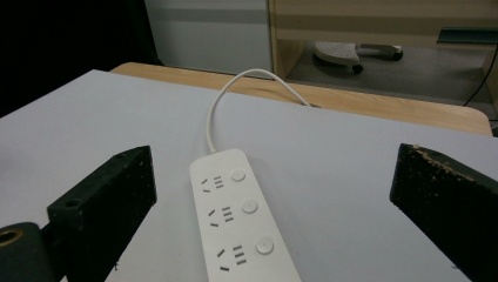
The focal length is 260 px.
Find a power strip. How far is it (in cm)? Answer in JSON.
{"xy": [246, 253], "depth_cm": 21.0}
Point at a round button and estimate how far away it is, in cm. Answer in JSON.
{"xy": [264, 242], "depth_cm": 21.4}
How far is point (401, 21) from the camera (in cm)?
109.4
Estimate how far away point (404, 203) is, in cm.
9.0
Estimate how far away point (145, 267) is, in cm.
24.1
